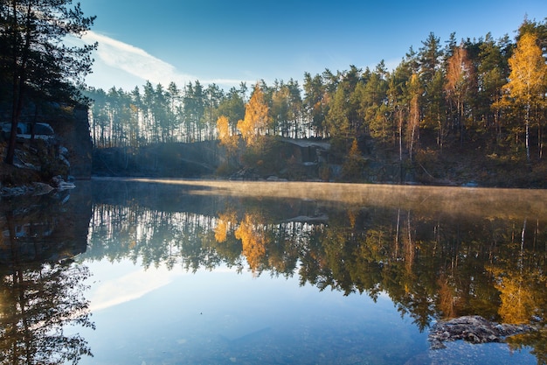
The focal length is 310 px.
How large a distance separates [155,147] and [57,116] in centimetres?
4517

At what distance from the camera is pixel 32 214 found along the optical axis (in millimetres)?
11570

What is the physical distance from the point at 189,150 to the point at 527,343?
78512 millimetres

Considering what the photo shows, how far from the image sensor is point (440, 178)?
45312 mm

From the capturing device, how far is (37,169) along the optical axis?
22875mm

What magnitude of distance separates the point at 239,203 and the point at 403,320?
1472cm

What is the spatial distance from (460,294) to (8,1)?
26.2 meters

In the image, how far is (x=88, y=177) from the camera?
171ft

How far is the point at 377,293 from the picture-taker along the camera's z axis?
5281 millimetres

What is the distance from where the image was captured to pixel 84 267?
6.17 metres

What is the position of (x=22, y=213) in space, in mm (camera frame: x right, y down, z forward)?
(-9550, 1163, 11641)

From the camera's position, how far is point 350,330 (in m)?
3.98

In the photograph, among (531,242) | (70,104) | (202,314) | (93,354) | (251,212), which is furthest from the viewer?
(70,104)

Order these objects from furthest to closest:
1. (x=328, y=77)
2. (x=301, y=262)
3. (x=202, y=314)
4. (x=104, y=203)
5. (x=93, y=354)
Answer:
(x=328, y=77)
(x=104, y=203)
(x=301, y=262)
(x=202, y=314)
(x=93, y=354)

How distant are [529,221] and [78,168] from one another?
186 ft

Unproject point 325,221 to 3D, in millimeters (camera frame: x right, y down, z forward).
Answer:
(2145, 1586, 12633)

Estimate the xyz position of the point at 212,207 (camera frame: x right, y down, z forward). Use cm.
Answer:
(-327, 132, 1647)

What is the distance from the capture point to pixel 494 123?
46688 millimetres

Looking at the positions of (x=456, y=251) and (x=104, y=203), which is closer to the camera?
(x=456, y=251)

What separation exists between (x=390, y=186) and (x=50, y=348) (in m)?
43.3

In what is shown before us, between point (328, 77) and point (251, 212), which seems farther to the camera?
point (328, 77)

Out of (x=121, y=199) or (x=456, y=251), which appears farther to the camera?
(x=121, y=199)

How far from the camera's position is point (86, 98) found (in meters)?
23.1
